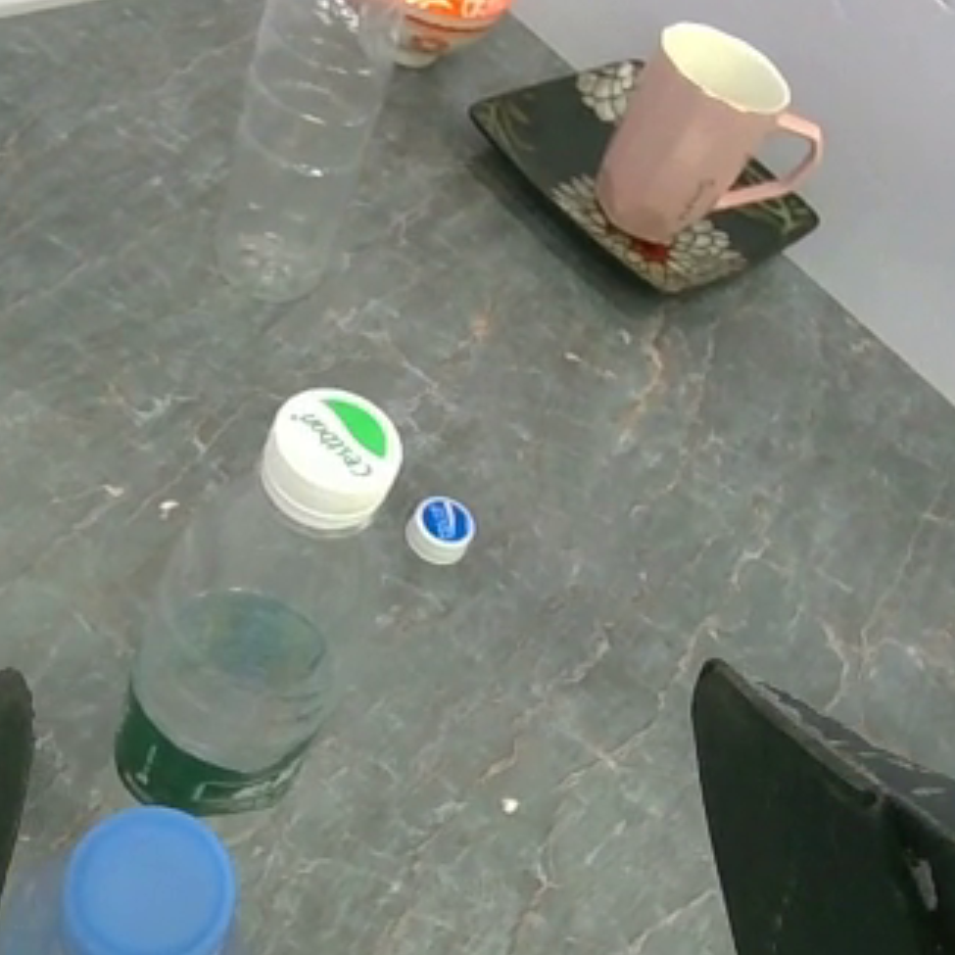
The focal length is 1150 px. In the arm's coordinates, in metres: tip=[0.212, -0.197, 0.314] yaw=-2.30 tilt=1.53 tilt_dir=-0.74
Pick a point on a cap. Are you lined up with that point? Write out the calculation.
Cap: pixel (145, 903)
Going straight down, the gripper lands at: (246, 913)
Offset right in the picture: about -0.018 m
Offset up in the picture: about 0.000 m
Picture right, in the arm's axes = (cos(yaw), sin(yaw)) = (cos(-2.30), sin(-2.30)) = (-0.666, -0.746)
Picture up, in the arm's axes = (-sin(yaw), cos(yaw)) = (0.746, -0.666)
Move = offset right * picture right + offset up * picture up = -0.018 * (-0.666, -0.746) + 0.000 * (0.746, -0.666) = (0.012, 0.013) m
Target = tip + move = (0.212, -0.197) + (0.012, 0.013) = (0.224, -0.184) m
Distance to move = sqrt(0.012^2 + 0.013^2) = 0.018 m
Lined up (within 0.02 m)? 0.018 < 0.02, so yes
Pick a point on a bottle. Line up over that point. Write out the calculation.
Bottle: pixel (330, 22)
Going straight down, the gripper lands at: (246, 913)
Offset right in the picture: about 0.019 m
Offset up in the picture: about 0.408 m
Picture right, in the arm's axes = (cos(yaw), sin(yaw)) = (cos(-2.30), sin(-2.30)) = (-0.666, -0.746)
Picture up, in the arm's axes = (-sin(yaw), cos(yaw)) = (0.746, -0.666)
Move = offset right * picture right + offset up * picture up = 0.019 * (-0.666, -0.746) + 0.408 * (0.746, -0.666) = (0.292, -0.286) m
Target = tip + move = (0.212, -0.197) + (0.292, -0.286) = (0.504, -0.483) m
Distance to move = sqrt(0.292^2 + (-0.286)^2) = 0.409 m
Lined up before the move (within 0.02 m)? 0.409 >= 0.02, so no
